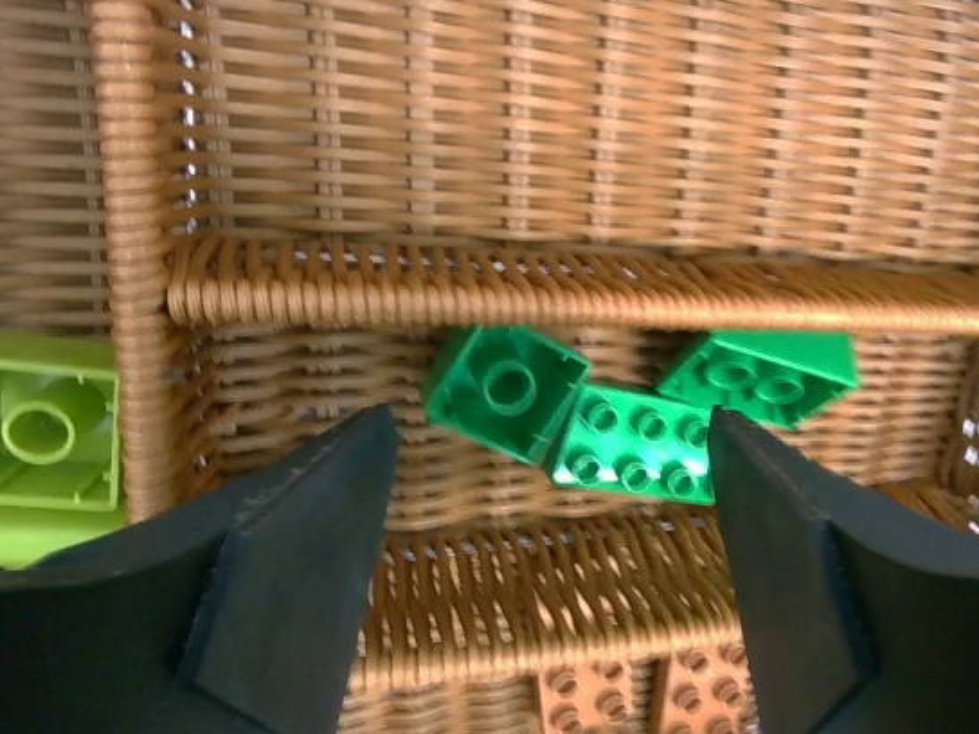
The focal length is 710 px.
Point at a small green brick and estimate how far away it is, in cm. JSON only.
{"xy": [632, 441], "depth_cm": 20.5}
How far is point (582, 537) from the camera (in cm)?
21.6
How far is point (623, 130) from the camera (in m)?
0.192
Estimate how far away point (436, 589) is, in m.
0.184
